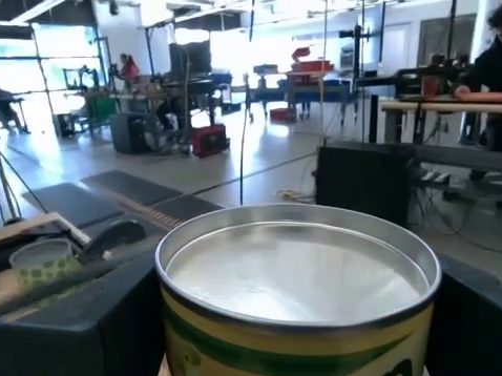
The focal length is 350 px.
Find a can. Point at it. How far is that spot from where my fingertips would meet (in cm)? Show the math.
Where the fingertips would meet: pixel (290, 249), depth ~ 10.9 cm
Can: pixel (299, 283), depth ~ 9.7 cm
Forward = object depth - fingertip depth = 9.7 - 10.9 = -1.2 cm
Right of the fingertips ~ 0.1 cm
Down from the fingertips ~ 0.7 cm
Distance = sqrt(forward**2 + right**2 + down**2) = sqrt((-1.2)**2 + 0.1**2 + 0.7**2) = 1.4 cm
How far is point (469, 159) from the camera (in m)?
1.870
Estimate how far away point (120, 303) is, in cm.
6.6
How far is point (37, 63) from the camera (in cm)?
496.5
